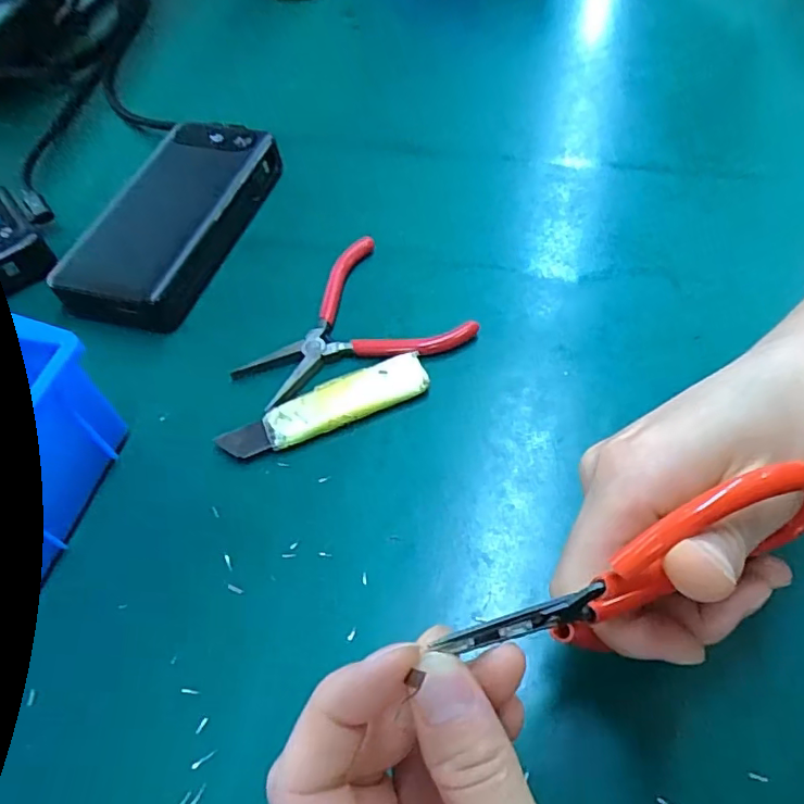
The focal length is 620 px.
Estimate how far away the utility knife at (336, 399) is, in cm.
30.4
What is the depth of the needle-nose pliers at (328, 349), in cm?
33.6
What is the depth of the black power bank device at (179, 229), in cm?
36.6
